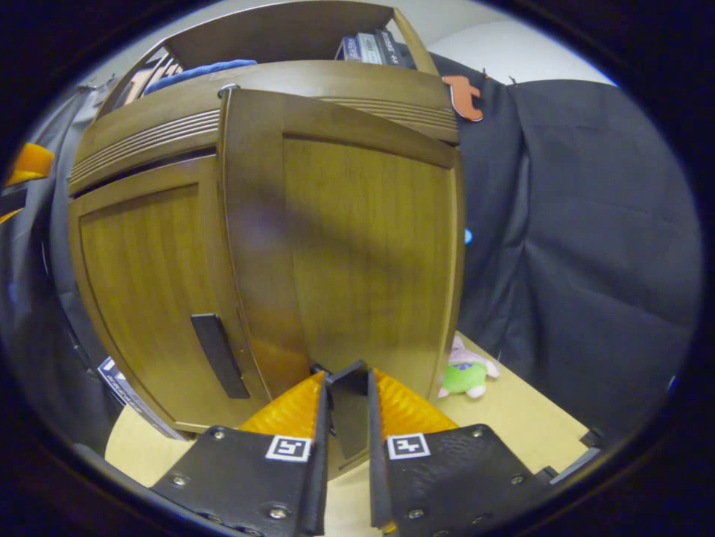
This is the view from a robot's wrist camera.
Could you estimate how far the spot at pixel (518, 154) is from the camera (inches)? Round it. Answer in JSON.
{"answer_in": 28}
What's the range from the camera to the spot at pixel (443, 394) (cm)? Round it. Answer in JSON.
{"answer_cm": 46}
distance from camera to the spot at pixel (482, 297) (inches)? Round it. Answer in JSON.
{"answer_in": 33}
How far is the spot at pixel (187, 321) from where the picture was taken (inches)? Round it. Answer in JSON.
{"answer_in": 9}
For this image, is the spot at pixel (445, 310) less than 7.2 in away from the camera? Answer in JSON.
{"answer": false}
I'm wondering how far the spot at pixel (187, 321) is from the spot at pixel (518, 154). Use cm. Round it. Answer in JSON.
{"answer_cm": 118}
